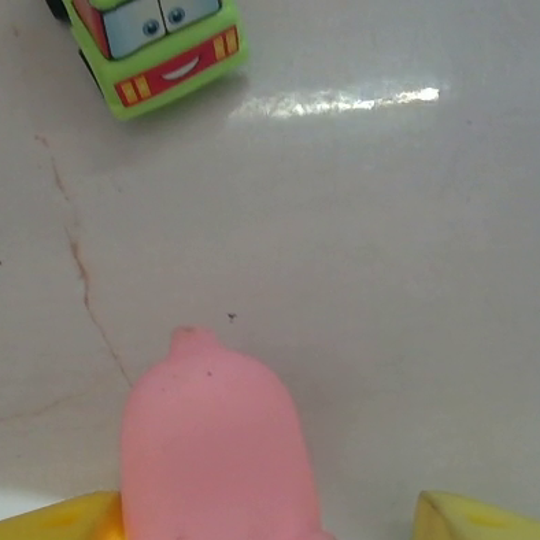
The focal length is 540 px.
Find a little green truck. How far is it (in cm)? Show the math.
Position in the image: (150, 51)
Opposite edges: (82, 59), (244, 59)
Size in pixels = 244 − 82 = 162 px
True size ≈ 3.0 cm
Depth = focal length × true size / size in pixels = 540 × 3.0 / 162 = 10.0 cm
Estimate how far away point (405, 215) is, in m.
0.108
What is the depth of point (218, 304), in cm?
10.5
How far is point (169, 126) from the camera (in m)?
0.109
